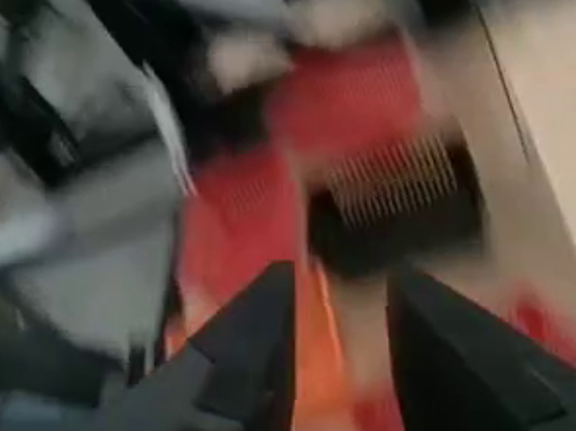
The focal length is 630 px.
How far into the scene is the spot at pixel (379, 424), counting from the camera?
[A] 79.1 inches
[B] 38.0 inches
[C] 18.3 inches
C

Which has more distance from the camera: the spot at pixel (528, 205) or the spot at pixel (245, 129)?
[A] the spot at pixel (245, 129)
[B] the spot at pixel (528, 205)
A

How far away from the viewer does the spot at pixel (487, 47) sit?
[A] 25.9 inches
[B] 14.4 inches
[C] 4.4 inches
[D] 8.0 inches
A

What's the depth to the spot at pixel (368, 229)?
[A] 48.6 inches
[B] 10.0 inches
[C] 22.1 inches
C

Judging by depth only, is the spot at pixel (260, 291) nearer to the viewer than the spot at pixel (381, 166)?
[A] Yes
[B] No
A

